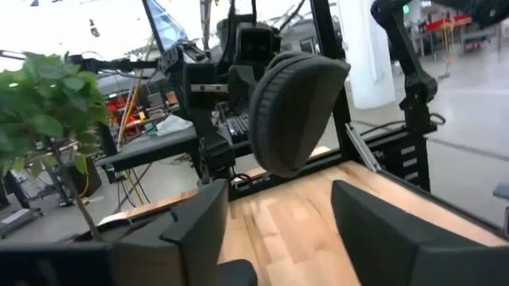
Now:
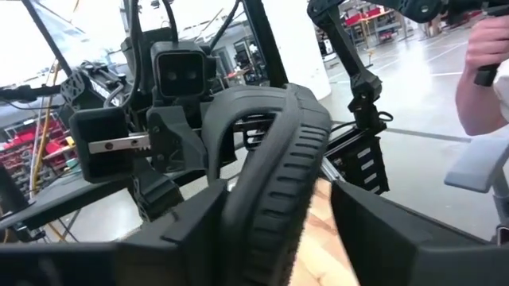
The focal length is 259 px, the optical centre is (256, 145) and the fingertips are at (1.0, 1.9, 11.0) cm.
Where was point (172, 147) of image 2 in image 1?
[241, 95]
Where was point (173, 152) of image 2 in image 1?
[241, 98]
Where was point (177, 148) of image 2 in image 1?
[244, 95]
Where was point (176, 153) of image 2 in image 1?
[243, 98]
